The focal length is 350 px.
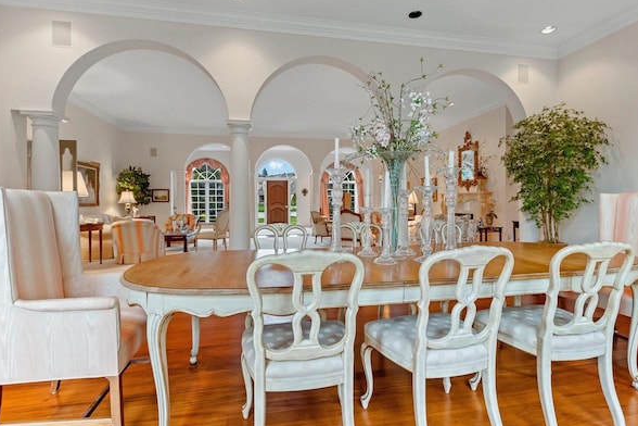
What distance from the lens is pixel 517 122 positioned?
4366mm

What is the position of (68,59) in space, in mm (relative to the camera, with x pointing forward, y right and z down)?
(3224, -2286, -1406)

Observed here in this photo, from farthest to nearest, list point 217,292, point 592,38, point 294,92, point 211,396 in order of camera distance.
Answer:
point 294,92, point 592,38, point 211,396, point 217,292

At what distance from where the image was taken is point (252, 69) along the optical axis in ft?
11.7

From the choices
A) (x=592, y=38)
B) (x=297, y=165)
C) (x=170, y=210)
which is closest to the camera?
(x=592, y=38)

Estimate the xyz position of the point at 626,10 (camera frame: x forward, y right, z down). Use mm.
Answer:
(3390, 3042, -2002)

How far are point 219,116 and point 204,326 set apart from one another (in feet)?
18.9

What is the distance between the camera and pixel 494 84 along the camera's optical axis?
430cm

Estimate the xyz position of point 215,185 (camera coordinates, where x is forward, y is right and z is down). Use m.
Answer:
(12.55, -3.69, -0.99)

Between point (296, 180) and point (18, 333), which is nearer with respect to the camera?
point (18, 333)

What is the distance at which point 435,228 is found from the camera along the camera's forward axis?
9.79ft

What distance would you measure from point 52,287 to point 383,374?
77.4 inches

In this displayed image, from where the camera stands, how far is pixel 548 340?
5.26 ft

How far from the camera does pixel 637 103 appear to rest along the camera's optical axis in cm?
344

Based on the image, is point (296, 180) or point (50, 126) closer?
point (50, 126)

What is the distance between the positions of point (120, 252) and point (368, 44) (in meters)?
3.78

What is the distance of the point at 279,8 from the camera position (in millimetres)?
3361

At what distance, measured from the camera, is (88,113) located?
6777 millimetres

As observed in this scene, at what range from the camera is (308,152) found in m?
9.53

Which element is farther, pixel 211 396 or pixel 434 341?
pixel 211 396

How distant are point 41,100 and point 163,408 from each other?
310 centimetres

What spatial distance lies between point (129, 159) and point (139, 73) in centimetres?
404

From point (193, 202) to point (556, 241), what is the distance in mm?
11069
